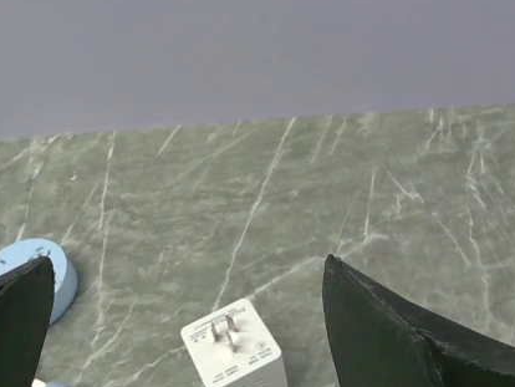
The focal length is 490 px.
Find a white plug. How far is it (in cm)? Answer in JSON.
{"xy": [233, 349], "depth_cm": 35.6}
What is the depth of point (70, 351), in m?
0.451
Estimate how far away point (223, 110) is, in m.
0.631
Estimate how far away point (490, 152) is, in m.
0.519
